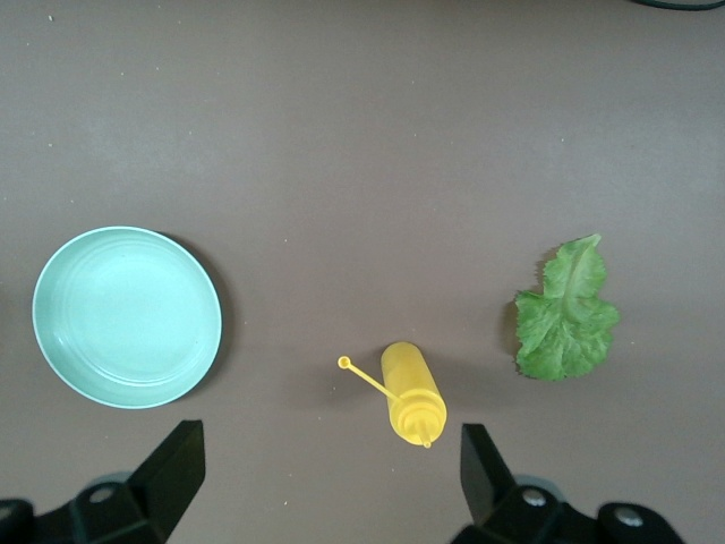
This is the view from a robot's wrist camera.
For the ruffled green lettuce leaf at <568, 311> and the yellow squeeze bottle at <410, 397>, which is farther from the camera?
The ruffled green lettuce leaf
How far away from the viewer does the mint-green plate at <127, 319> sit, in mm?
481 millimeters
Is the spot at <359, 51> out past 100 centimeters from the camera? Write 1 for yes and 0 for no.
0
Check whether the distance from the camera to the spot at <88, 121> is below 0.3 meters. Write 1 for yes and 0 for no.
0
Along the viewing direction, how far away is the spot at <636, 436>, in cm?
51.7 centimeters
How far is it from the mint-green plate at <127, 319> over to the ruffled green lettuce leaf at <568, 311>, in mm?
484 millimeters
